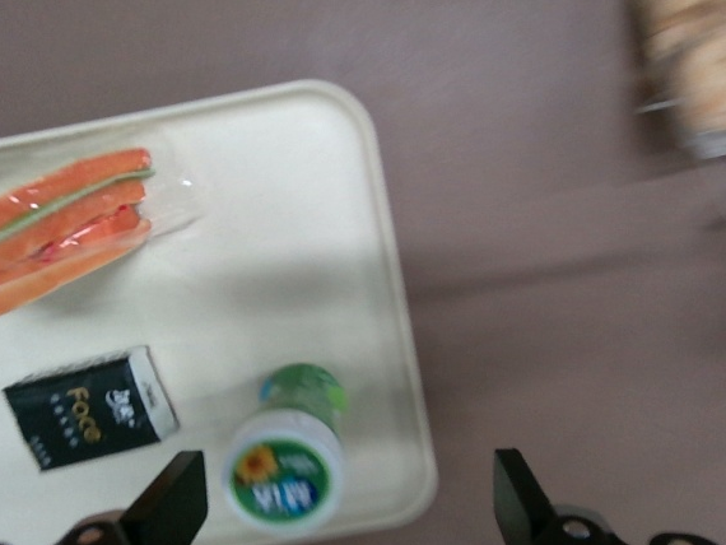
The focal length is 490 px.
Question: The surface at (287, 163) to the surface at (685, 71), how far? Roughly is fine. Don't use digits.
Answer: Twenty centimetres.

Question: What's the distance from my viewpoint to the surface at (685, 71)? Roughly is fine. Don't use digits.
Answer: Twenty-two centimetres.

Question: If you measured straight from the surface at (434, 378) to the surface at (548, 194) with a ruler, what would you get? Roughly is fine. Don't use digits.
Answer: Thirteen centimetres.

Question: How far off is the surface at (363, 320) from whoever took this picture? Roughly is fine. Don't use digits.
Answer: Twenty-nine centimetres.

